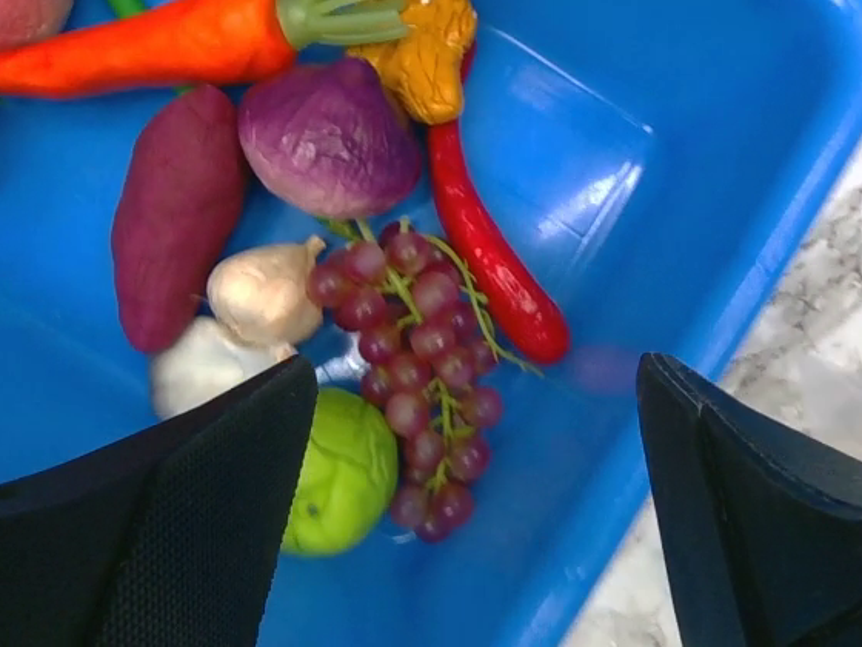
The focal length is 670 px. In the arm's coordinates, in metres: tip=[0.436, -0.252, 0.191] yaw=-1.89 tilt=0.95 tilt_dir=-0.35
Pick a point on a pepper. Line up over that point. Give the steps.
Pepper: at (522, 307)
Where the gripper would land: (473, 352)
Error right in the picture: about 0.021 m
Error up in the picture: about 0.020 m
Picture right, in the arm's axes = (cos(yaw), sin(yaw)) = (cos(-1.89), sin(-1.89)) = (-0.314, -0.949)
Picture up, in the arm's axes = (-sin(yaw), cos(yaw)) = (0.949, -0.314)
Move = error right * picture right + error up * picture up = 0.021 * (-0.314, -0.949) + 0.020 * (0.949, -0.314) = (0.012, -0.026) m
Target = tip + move = (0.436, -0.252) + (0.012, -0.026) = (0.448, -0.278) m
Length of the move = sqrt(0.012^2 + (-0.026)^2) = 0.029 m
Lined up before moving (within 0.02 m)? 0.029 >= 0.02, so no
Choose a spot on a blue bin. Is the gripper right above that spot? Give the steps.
Blue bin: at (676, 88)
Where the gripper would land: (473, 352)
Error right in the picture: about 0.089 m
Error up in the picture: about 0.115 m
Picture right, in the arm's axes = (cos(yaw), sin(yaw)) = (cos(-1.89), sin(-1.89)) = (-0.314, -0.949)
Picture up, in the arm's axes = (-sin(yaw), cos(yaw)) = (0.949, -0.314)
Move = error right * picture right + error up * picture up = 0.089 * (-0.314, -0.949) + 0.115 * (0.949, -0.314) = (0.081, -0.121) m
Target = tip + move = (0.436, -0.252) + (0.081, -0.121) = (0.517, -0.373) m
Length of the move = sqrt(0.081^2 + (-0.121)^2) = 0.146 m
Lined up (within 0.02 m)? 0.146 >= 0.02, so no
